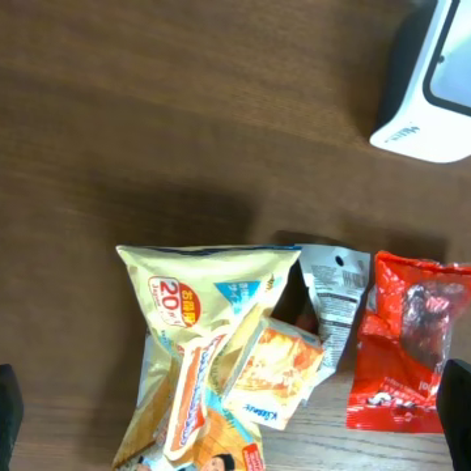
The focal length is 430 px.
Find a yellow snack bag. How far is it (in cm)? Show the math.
Position in the image: (281, 355)
Edges: (252, 420), (296, 328)
Apparent size = sqrt((296 - 252)^2 + (420 - 328)^2) = 102 px
Real size ≈ 7.9 cm
Distance = focal length * real size / apparent size = 430 * 7.9 / 102 = 33.3 cm
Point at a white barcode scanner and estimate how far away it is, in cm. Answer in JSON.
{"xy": [465, 41], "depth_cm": 31.4}
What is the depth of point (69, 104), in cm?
33.3
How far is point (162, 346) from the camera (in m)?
0.302
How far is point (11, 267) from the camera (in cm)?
32.4
